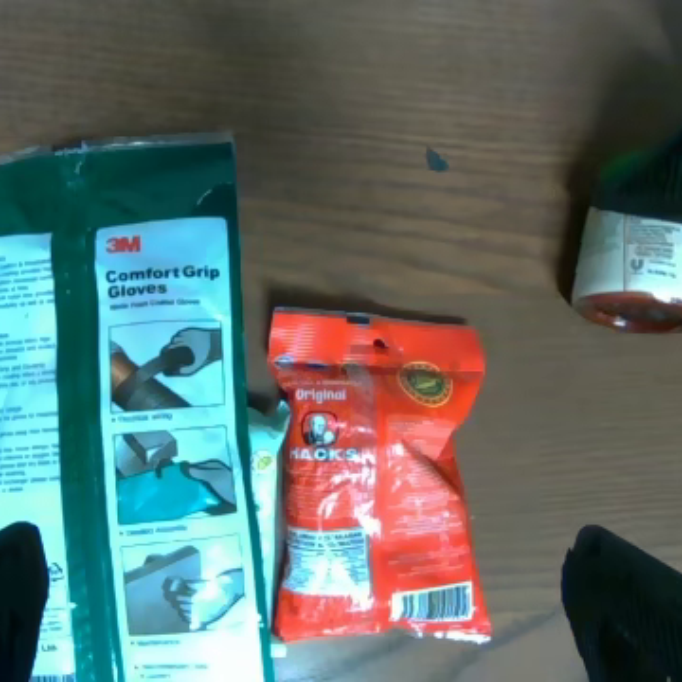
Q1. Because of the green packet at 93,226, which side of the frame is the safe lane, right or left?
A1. Right

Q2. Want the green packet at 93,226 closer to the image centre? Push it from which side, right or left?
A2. Left

